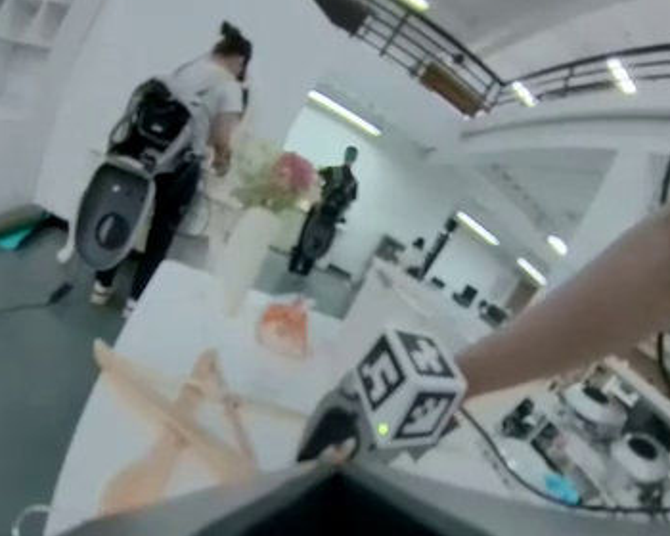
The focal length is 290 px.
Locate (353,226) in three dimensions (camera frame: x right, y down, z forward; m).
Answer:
(0.290, -0.665, 4.666)

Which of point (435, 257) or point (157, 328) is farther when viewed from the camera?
point (435, 257)

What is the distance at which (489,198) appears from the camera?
4.245 metres

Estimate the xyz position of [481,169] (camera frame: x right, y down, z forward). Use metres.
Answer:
(1.914, -1.357, 3.600)

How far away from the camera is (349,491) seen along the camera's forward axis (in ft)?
0.265

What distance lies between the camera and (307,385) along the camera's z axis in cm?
44.4

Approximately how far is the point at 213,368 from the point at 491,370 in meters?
0.350

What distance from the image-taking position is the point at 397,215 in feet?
15.505

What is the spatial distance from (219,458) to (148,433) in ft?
0.257

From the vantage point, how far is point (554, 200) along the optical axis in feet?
11.022

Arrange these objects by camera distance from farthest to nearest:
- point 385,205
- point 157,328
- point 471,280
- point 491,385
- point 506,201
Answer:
point 471,280, point 385,205, point 506,201, point 157,328, point 491,385

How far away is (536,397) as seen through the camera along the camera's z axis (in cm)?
138.6

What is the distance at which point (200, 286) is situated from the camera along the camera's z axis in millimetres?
554

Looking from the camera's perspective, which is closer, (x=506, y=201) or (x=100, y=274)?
(x=100, y=274)

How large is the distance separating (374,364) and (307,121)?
4.491 meters

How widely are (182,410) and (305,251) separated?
119.26 inches

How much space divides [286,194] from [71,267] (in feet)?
6.085

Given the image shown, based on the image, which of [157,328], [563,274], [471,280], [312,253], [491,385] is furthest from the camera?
[471,280]

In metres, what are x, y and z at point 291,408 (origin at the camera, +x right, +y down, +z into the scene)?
(-0.063, 0.200, 0.376)

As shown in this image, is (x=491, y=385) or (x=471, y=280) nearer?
(x=491, y=385)

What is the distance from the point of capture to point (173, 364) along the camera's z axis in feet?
1.094

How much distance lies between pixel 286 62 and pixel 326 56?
11.52 inches

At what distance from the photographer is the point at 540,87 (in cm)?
288.7
